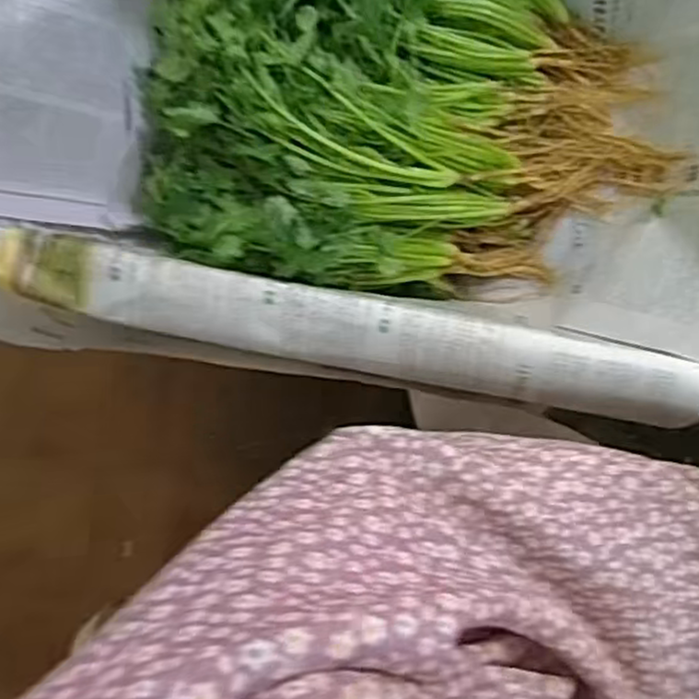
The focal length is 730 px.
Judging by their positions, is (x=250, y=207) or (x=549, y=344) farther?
(x=250, y=207)

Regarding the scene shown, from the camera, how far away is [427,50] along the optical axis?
53.2cm

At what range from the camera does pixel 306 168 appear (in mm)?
506

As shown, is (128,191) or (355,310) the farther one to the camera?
(128,191)

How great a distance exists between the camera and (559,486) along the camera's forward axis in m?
0.264

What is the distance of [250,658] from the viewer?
15.0 centimetres

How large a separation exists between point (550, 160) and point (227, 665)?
1.583 ft

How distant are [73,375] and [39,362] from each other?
0.063 m

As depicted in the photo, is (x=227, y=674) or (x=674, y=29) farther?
(x=674, y=29)

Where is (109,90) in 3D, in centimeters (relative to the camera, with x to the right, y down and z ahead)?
(-18.0, -20.3, 58.1)

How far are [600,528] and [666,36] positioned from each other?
42.9 cm

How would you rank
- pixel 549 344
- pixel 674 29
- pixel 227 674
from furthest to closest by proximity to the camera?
1. pixel 674 29
2. pixel 549 344
3. pixel 227 674

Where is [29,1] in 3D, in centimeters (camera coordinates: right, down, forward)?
(-21.9, -24.7, 53.1)

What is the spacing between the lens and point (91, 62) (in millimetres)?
567

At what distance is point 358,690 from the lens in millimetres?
159

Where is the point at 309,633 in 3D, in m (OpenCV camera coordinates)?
(-0.006, 0.054, 0.154)

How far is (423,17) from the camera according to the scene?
1.712ft

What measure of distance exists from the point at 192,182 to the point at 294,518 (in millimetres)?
372

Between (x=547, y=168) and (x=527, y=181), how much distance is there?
0.79 inches

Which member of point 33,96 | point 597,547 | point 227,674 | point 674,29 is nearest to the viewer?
point 227,674

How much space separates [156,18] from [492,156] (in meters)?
0.260

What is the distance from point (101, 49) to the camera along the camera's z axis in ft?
1.858

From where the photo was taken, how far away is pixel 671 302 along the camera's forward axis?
461 millimetres
